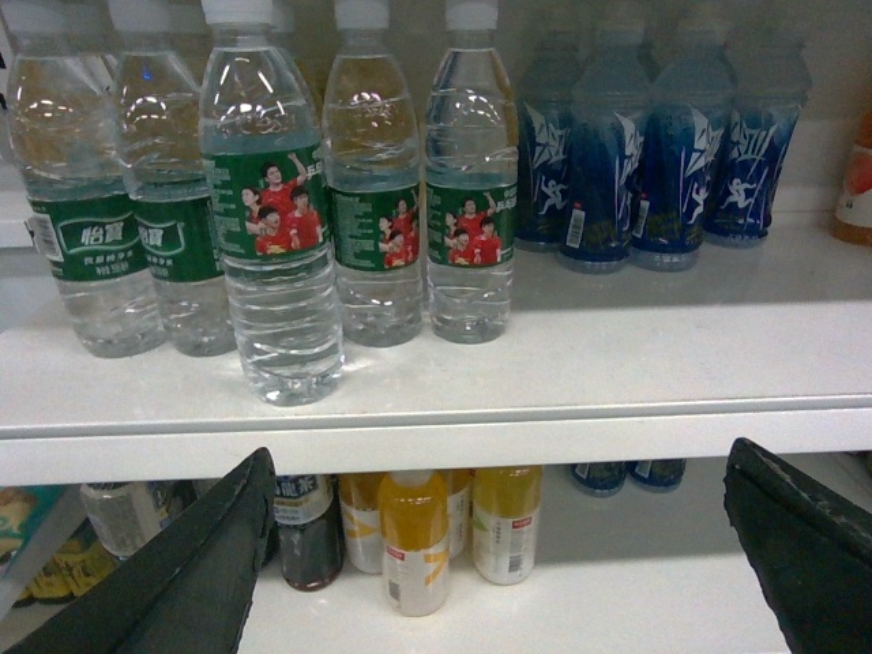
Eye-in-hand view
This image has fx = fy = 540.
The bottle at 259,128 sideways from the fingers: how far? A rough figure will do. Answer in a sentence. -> Measured left/right from the fingertips, the bottle at 259,128 sits 10cm to the left.
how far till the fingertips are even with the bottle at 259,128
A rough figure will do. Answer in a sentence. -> Moving straight along its axis, the tool tip reaches the level of the bottle at 259,128 after 20cm.
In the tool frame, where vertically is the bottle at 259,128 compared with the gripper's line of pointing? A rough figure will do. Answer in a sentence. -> In the wrist camera image, the vertical offset of the bottle at 259,128 from the gripper's pointing line is 3cm up.
